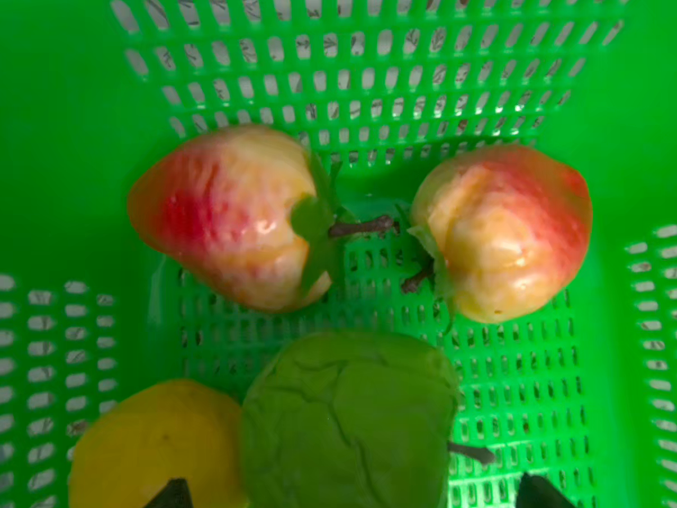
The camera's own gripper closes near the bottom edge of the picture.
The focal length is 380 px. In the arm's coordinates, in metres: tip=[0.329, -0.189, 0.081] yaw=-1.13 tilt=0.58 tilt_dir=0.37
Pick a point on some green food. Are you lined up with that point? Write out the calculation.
Green food: at (349, 407)
Where the gripper would land: (351, 501)
Offset right in the picture ≈ -0.001 m
Offset up in the picture ≈ 0.021 m
Picture right, in the arm's axes = (cos(yaw), sin(yaw)) = (cos(-1.13), sin(-1.13)) = (0.427, -0.904)
Picture up, in the arm's axes = (-sin(yaw), cos(yaw)) = (0.904, 0.427)
Move = offset right · picture right + offset up · picture up = -0.001 · (0.427, -0.904) + 0.021 · (0.904, 0.427) = (0.019, 0.010) m
New position = tip + move = (0.329, -0.189) + (0.019, 0.010) = (0.348, -0.179) m
Length of the move = √(0.019² + 0.010²) = 0.021 m
Lined up (within 0.02 m)? 0.021 ≥ 0.02, so no
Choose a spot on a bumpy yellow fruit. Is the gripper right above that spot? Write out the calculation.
Bumpy yellow fruit: at (169, 433)
Where the gripper would land: (351, 501)
Offset right in the picture ≈ -0.053 m
Offset up in the picture ≈ 0.011 m
Picture right, in the arm's axes = (cos(yaw), sin(yaw)) = (cos(-1.13), sin(-1.13)) = (0.427, -0.904)
Picture up, in the arm's axes = (-sin(yaw), cos(yaw)) = (0.904, 0.427)
Move = offset right · picture right + offset up · picture up = -0.053 · (0.427, -0.904) + 0.011 · (0.904, 0.427) = (-0.013, 0.053) m
New position = tip + move = (0.329, -0.189) + (-0.013, 0.053) = (0.316, -0.136) m
Length of the move = √((-0.013)² + 0.053²) = 0.055 m
Lined up (within 0.02 m)? 0.055 ≥ 0.02, so no
